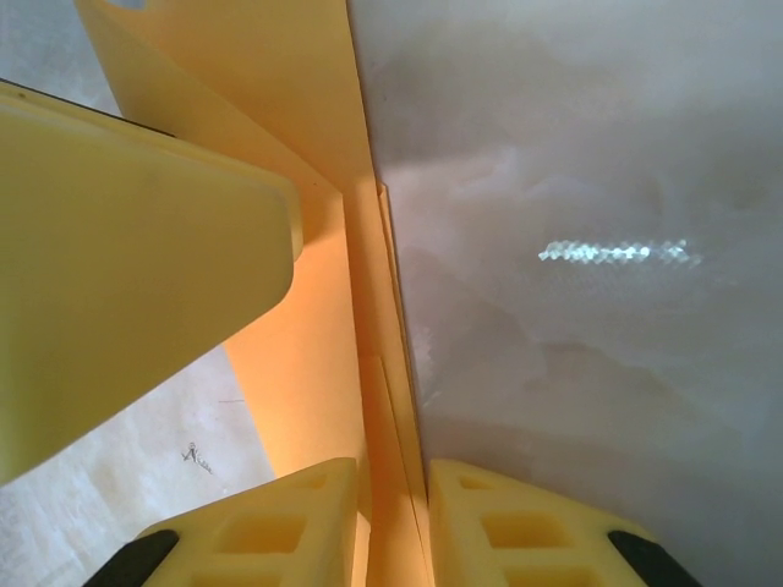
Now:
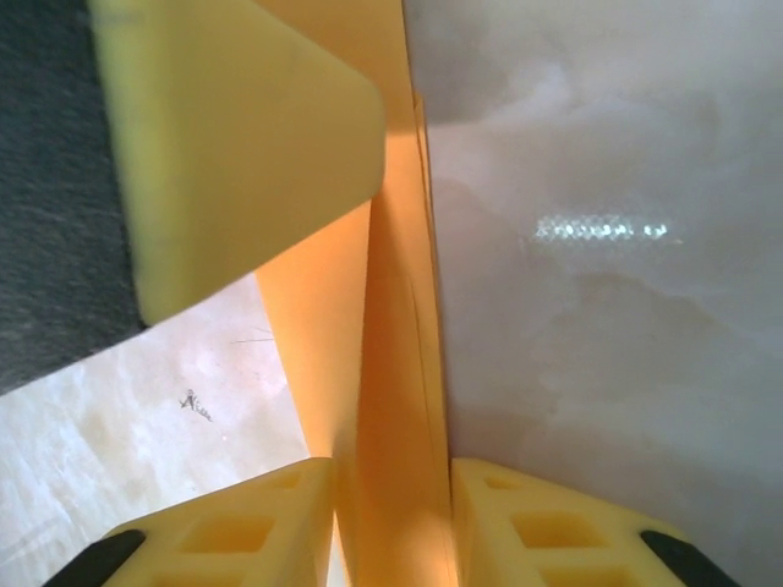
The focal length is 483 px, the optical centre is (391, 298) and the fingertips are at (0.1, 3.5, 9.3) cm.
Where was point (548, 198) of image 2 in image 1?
[511, 268]
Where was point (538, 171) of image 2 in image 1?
[501, 243]
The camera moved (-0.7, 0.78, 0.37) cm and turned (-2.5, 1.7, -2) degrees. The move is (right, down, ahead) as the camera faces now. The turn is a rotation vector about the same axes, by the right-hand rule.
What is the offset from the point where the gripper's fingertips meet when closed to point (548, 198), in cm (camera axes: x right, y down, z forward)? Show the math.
Same point in image 1: (511, 268)
Lens distortion: small
Corrected for the turn = (511, 268) rotated by (2.5, -1.7, 2) degrees = (498, 251)
Shift in y = 251 - 198 = 53 px
Pixels from centre = 251 - 298 = -47 px
Depth = (focal length × move down - pixels from centre × move ahead) / shift = (483 × 0.78 - (-47) × 0.37) / 53 = (376.74 - (-17.39)) / 53 = 394.13 / 53 = 7.4 cm
Right of the camera = (x - centre x) × depth / focal length = (548 - 391) × 7.4 / 483 = 2.4 cm
Down from the camera = (y - centre y) × depth / focal length = (198 - 298) × 7.4 / 483 = -1.5 cm
From the fingertips = (right, down, depth) - fingertips = (2.4, -1.5, 7.4) - (0.1, 3.5, 9.3) = (2.3, -5.0, -1.9) cm
Is that point where the fingertips would close? no
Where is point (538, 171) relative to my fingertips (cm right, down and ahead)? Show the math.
Same point in image 1: (501, 243)
Lens distortion: small
Corrected for the turn = (501, 243) rotated by (2.5, -1.7, 2) degrees = (489, 226)
Shift in y = 226 - 171 = 55 px
Pixels from centre = 226 - 298 = -72 px
Depth = (focal length × move down - pixels from centre × move ahead) / shift = (483 × 0.78 - (-72) × 0.37) / 55 = (376.74 - (-26.64)) / 55 = 403.38 / 55 = 7.3 cm
Right of the camera = (x - centre x) × depth / focal length = (538 - 391) × 7.3 / 483 = 2.2 cm
Down from the camera = (y - centre y) × depth / focal length = (171 - 298) × 7.3 / 483 = -1.9 cm
From the fingertips = (right, down, depth) - fingertips = (2.2, -1.9, 7.3) - (0.1, 3.5, 9.3) = (2.1, -5.4, -2.0) cm
Is that point where the fingertips would close? no
